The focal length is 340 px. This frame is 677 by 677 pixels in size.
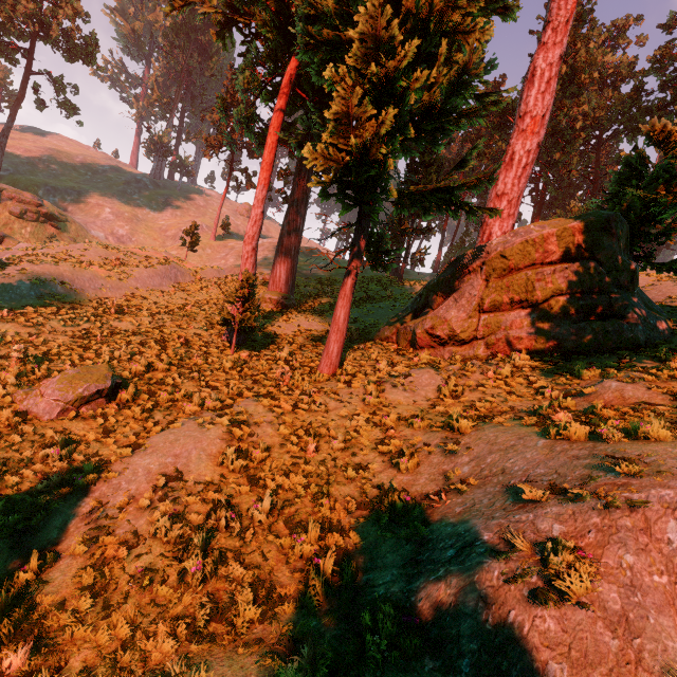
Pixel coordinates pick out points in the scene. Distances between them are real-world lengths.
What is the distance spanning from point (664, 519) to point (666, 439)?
70.7 inches

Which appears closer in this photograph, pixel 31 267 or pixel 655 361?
pixel 655 361

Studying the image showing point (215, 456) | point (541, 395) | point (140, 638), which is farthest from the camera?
point (541, 395)

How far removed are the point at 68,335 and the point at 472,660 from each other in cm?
1671

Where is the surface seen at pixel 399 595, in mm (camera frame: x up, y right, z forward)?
(-3002, 712, 3961)

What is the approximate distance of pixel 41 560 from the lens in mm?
5285

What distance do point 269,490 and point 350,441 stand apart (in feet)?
6.97

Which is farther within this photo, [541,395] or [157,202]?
[157,202]

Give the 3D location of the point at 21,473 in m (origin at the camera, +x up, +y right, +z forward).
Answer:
(-2.59, -6.09, 6.51)

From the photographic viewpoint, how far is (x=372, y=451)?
7.08m

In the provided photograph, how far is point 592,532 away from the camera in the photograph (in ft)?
11.6

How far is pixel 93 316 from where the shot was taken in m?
15.5

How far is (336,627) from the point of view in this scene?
12.7 ft

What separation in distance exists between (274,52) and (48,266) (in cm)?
1634

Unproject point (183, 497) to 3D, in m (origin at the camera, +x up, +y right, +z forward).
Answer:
(-2.82, -2.75, 6.00)

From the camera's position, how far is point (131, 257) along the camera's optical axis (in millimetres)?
25438

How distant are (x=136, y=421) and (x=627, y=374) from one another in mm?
12468

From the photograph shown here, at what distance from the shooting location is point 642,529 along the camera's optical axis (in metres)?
3.41

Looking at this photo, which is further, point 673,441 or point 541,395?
point 541,395

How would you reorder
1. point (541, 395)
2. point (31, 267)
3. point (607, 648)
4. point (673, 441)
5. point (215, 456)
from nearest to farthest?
point (607, 648), point (673, 441), point (215, 456), point (541, 395), point (31, 267)

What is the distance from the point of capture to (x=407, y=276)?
171ft

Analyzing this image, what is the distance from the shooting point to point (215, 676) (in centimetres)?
347

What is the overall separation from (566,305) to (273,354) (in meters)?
11.7
